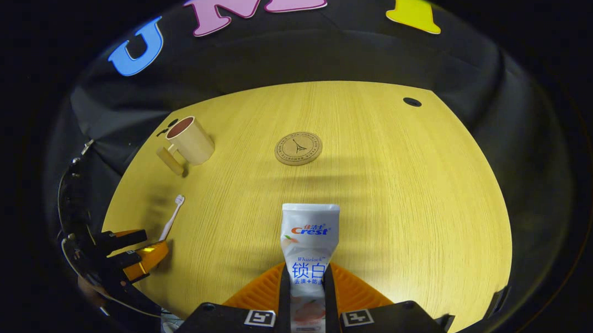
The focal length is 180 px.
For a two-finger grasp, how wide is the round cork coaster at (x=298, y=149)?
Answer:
9.3cm.
